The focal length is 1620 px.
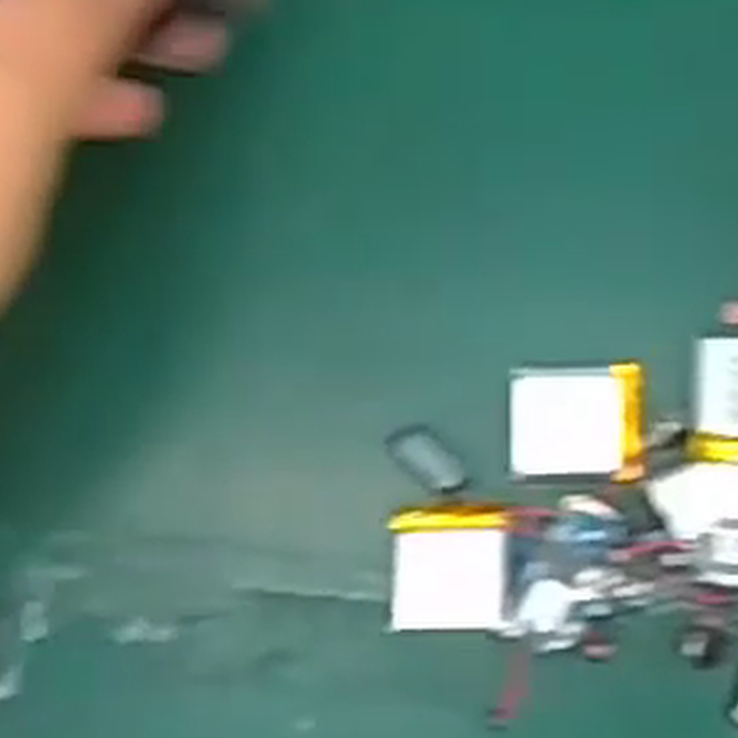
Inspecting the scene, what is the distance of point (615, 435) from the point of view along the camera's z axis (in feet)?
0.966

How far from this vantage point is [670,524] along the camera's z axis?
289 mm

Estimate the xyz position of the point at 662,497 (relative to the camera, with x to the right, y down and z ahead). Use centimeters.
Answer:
(5.3, 2.3, 29.1)

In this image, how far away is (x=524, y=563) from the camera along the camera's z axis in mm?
291

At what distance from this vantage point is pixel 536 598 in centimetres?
28.9

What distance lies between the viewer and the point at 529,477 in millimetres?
296

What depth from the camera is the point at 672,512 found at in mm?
289

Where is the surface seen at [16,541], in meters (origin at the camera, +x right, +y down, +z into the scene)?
(-0.068, 0.033, 0.315)

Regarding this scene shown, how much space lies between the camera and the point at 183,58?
29.8cm

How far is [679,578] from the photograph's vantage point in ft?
0.951

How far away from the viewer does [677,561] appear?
28.9 cm
